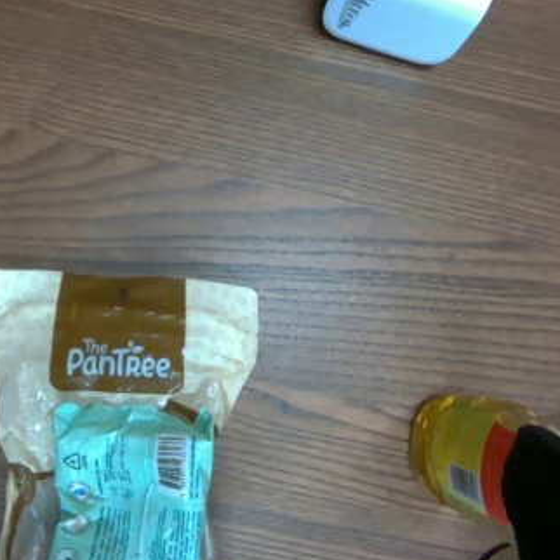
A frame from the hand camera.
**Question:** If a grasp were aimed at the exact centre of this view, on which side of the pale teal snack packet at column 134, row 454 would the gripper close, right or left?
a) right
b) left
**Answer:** a

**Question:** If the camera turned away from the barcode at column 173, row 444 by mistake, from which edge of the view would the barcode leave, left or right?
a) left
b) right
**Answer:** a

